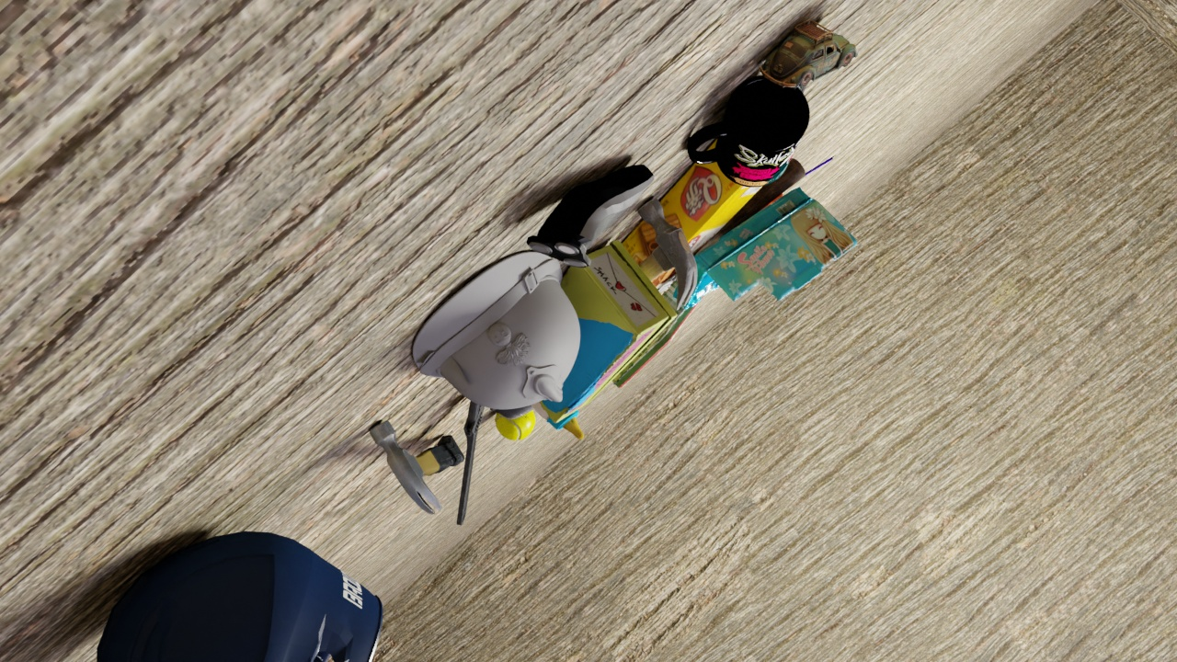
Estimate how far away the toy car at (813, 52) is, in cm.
82.5
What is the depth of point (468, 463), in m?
1.177
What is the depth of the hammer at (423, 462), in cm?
109.8
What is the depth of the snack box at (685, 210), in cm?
104.0
